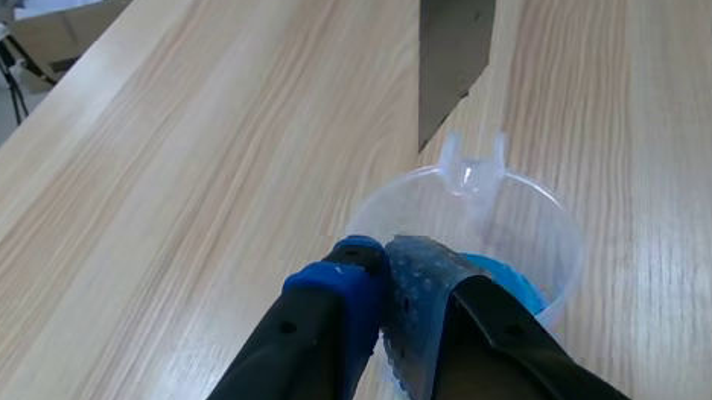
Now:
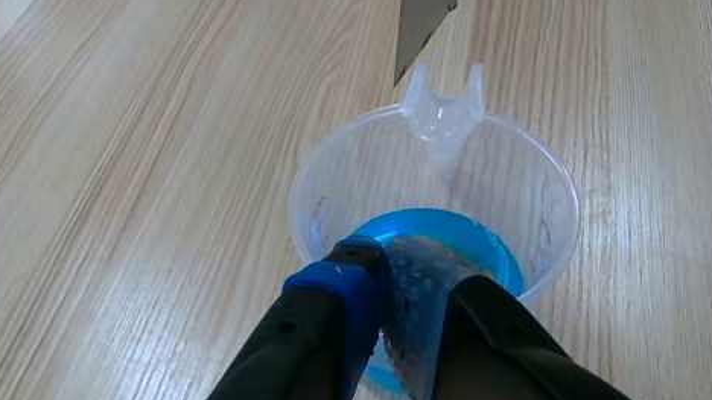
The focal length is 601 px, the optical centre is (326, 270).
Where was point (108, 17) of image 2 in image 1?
[187, 96]
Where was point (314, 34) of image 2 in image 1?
[365, 106]
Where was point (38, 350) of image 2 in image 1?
[128, 376]
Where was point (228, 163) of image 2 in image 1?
[290, 218]
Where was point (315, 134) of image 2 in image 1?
[366, 192]
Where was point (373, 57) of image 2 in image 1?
[417, 124]
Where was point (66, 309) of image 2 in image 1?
[151, 341]
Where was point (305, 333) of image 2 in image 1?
on the gripper
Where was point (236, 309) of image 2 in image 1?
hidden
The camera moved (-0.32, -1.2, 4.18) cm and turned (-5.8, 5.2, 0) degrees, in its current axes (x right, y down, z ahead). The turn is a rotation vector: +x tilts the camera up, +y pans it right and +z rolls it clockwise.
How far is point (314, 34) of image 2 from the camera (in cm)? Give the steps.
In image 1: (365, 106)
Lens distortion: small
Without the rotation = (365, 106) rotated by (5.8, -5.2, 0) degrees = (311, 39)
Disparity in y = 39 - 34 = 5 px, too small to triangulate
Depth by eye ≈ 39.1 cm
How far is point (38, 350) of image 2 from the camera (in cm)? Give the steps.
In image 1: (128, 376)
Lens distortion: small
Without the rotation = (128, 376) rotated by (5.8, -5.2, 0) degrees = (68, 317)
Disparity in y = 317 - 350 = -33 px
Pixels from centre = 317 - 270 = 47 px
Depth = (focal length × move down - pixels from centre × move ahead) / disparity = (601 × (-1.2) - 47 × 4.18) / (-33) = (-721.2 - 196.46) / (-33) = -917.66 / (-33) = 27.8 cm
